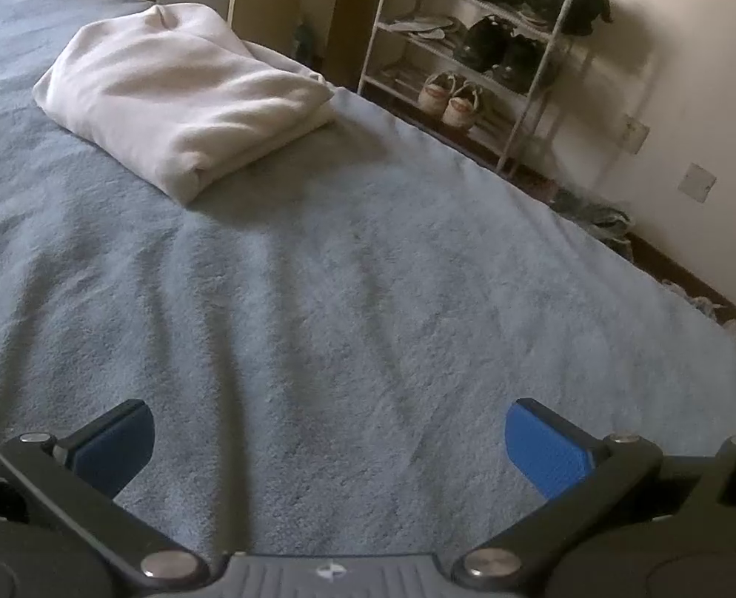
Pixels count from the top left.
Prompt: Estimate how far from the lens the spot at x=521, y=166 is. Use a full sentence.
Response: The distance between the lens and the spot at x=521, y=166 is 1483mm.

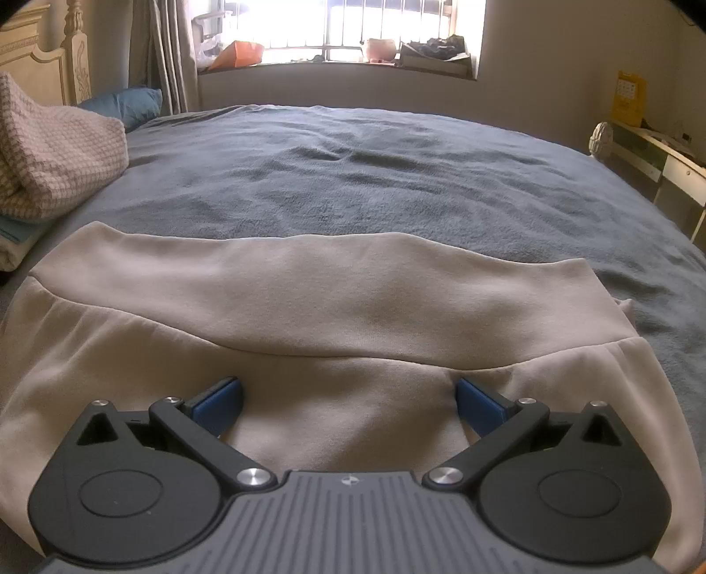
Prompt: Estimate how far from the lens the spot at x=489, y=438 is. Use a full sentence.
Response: The distance between the lens and the spot at x=489, y=438 is 72mm.

